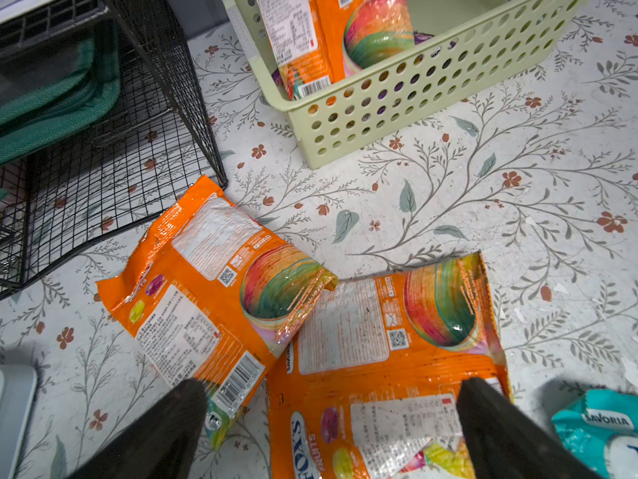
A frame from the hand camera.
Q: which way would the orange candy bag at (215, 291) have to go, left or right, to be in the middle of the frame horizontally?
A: Right.
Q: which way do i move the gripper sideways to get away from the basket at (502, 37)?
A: Left.
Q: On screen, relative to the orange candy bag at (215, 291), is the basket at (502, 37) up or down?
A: Up.
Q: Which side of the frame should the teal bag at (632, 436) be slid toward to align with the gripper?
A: Left.
